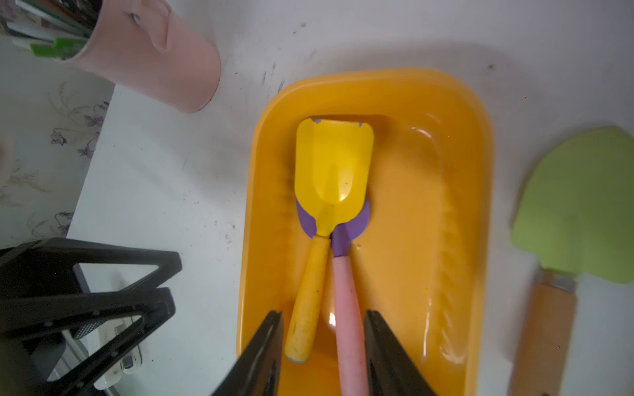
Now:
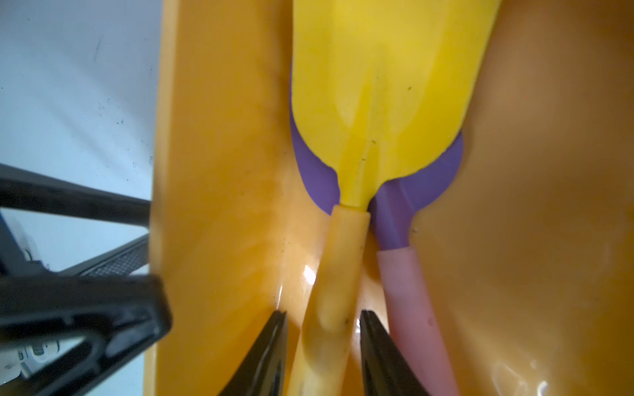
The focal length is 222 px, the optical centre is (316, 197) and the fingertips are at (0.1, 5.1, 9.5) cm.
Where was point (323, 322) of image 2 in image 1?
[307, 291]
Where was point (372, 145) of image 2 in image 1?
[331, 207]
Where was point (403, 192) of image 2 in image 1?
[346, 231]
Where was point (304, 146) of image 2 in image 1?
[300, 207]
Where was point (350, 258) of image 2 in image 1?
[319, 261]
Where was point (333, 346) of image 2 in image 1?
[310, 303]
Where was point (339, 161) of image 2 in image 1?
[316, 214]
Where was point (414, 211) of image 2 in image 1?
[351, 239]
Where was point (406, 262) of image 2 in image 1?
[343, 262]
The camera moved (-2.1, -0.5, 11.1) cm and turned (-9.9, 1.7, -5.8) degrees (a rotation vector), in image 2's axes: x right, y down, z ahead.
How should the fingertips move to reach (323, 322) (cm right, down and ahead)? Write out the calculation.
In image 1: (307, 291)
Lens distortion: small
Corrected for the turn = (307, 291) rotated by (9.9, -1.7, 5.8) degrees = (294, 247)
Parallax in y = 247 - 322 = -75 px
Pixels from centre = 247 - 197 = 50 px
Depth = (focal length * move down - pixels from centre * move ahead) / parallax = (222 * (-0.5) - 50 * 11.1) / (-75) = (-111 - 555) / (-75) = -666 / (-75) = 8.9 cm
Right of the camera ≈ 0.3 cm
Down from the camera ≈ 4.7 cm
Offset = (right, down, depth) - fingertips = (0.3, 4.7, 8.9) - (0.1, 5.1, 9.5) = (0.2, -0.4, -0.6) cm
Between the fingers? yes
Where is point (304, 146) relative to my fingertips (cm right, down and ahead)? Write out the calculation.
In image 1: (300, 207)
Lens distortion: small, but non-square pixels can throw off triangulation
Depth by eye ≈ 10.2 cm
Right of the camera ≈ -0.6 cm
Down from the camera ≈ -2.2 cm
Offset = (right, down, depth) - fingertips = (-0.6, -2.2, 10.2) - (0.1, 5.1, 9.5) = (-0.7, -7.3, 0.7) cm
Between the fingers? no
